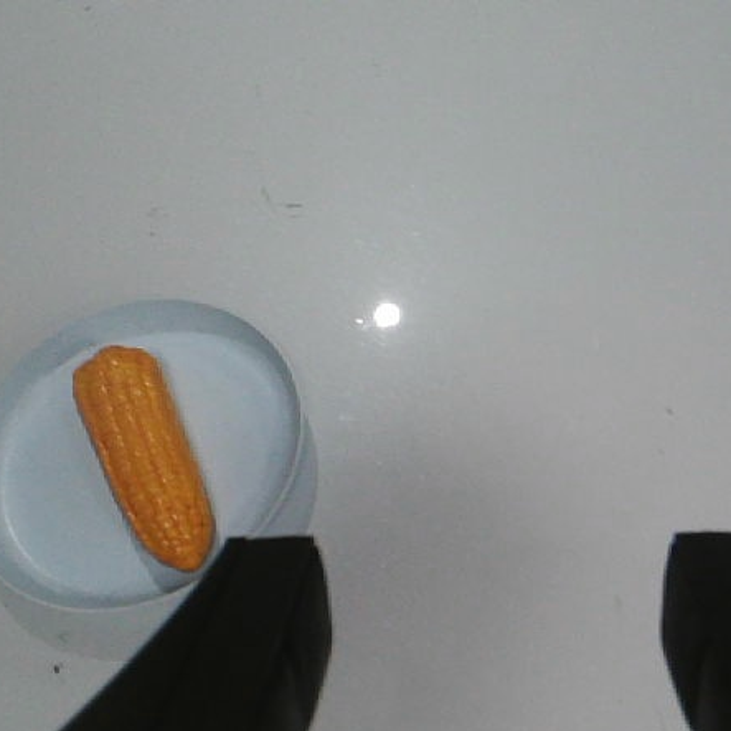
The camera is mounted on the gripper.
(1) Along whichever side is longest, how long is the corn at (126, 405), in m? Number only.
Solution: 0.130
